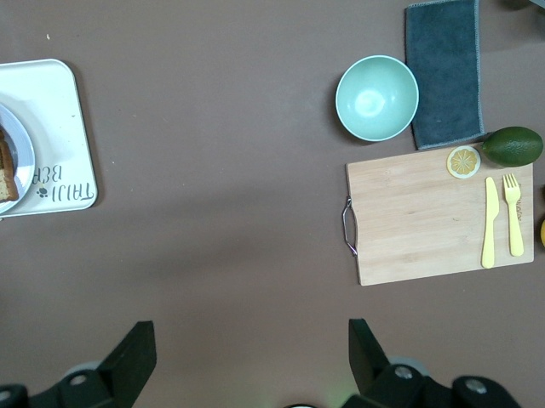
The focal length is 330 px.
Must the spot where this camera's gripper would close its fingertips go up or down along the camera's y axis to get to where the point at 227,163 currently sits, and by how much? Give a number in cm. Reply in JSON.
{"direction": "up", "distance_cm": 13.5}

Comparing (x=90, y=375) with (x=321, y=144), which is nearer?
(x=90, y=375)

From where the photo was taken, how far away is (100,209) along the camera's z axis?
0.618m

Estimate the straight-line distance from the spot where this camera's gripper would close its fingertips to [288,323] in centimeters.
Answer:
52.2

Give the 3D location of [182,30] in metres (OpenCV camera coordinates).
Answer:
(-0.156, -0.299, 0.557)

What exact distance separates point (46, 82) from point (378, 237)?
65.7 centimetres

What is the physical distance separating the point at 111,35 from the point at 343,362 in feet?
2.469

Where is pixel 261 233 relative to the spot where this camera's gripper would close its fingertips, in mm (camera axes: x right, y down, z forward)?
(-14, -7, 458)

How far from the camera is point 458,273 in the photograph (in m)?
0.627

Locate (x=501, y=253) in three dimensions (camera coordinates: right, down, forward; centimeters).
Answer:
(42.7, 9.1, 61.2)

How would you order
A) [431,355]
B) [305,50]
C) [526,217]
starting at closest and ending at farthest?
[305,50] < [526,217] < [431,355]

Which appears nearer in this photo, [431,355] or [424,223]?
[424,223]

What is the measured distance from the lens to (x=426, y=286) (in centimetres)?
63.4

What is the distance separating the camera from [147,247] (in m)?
0.630

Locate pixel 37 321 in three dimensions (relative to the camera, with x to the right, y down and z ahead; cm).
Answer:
(-48.1, 23.7, 66.2)

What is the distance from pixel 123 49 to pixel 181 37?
103 millimetres

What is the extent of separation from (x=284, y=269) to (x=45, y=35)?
0.591 m

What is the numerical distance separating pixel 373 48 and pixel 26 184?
0.670 metres

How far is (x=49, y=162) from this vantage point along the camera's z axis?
602 millimetres

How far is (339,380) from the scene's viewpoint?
676mm

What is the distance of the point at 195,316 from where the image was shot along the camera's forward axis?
655 mm

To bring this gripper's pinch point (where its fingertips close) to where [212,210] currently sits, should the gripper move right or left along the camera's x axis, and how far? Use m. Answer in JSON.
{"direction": "left", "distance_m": 0.104}

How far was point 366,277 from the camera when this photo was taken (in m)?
0.625

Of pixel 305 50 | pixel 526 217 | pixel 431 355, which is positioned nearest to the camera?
pixel 305 50

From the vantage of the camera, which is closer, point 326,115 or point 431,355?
point 326,115

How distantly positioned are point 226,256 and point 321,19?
0.453 meters

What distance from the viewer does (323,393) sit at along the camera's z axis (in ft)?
2.237
